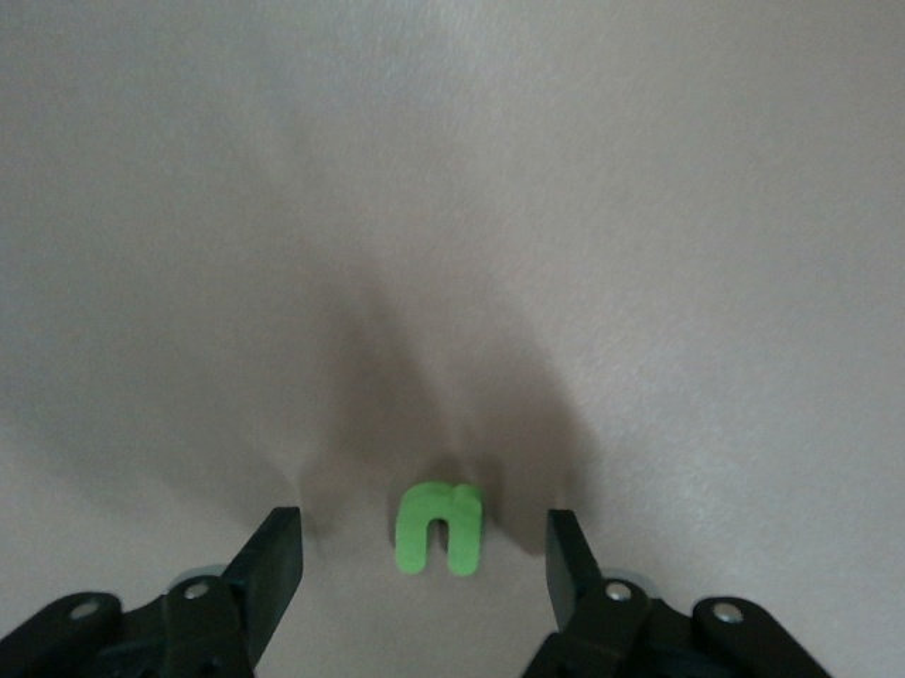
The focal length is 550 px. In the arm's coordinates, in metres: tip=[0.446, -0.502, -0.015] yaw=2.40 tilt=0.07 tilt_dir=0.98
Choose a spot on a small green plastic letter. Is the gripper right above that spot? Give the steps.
Small green plastic letter: pixel (429, 502)
Spot straight below the gripper: (422, 552)
Error right in the image ≈ 0.003 m
Error up in the image ≈ 0.023 m
Image right, in the arm's axes = (cos(yaw), sin(yaw)) = (cos(2.40), sin(2.40)) = (-0.737, 0.675)
Image up, in the arm's axes = (-sin(yaw), cos(yaw)) = (-0.675, -0.737)
Move = error right × image right + error up × image up = 0.003 × (-0.737, 0.675) + 0.023 × (-0.675, -0.737) = (-0.018, -0.015) m
Goal = tip + move = (0.446, -0.502) + (-0.018, -0.015) = (0.428, -0.517) m
Distance to move = √((-0.018)² + (-0.015)²) = 0.023 m
Lined up (within 0.02 m)? 0.023 ≥ 0.02, so no
